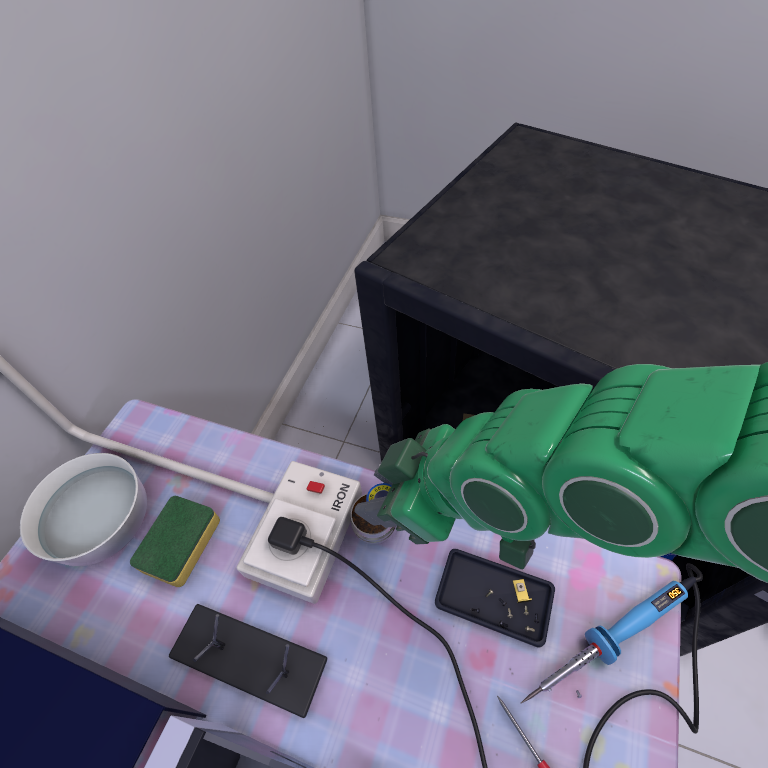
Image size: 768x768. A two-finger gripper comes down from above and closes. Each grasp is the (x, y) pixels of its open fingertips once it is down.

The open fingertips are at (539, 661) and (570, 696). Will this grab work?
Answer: Yes

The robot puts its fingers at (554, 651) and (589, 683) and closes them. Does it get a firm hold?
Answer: Yes

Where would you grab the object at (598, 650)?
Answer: [[548, 659], [574, 690]]

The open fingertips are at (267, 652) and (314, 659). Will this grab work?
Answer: Yes

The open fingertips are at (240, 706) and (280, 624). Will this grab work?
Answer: No

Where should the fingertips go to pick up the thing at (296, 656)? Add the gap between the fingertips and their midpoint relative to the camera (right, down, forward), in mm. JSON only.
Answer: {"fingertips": [[198, 679], [233, 610]], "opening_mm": 71, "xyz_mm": [-180, 279, 538]}

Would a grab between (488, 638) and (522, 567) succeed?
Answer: Yes

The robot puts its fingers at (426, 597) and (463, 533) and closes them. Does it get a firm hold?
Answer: No

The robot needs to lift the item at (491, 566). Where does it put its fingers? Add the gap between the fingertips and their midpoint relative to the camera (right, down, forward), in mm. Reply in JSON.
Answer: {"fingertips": [[484, 637], [502, 559]], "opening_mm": 90, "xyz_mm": [127, 245, 577]}

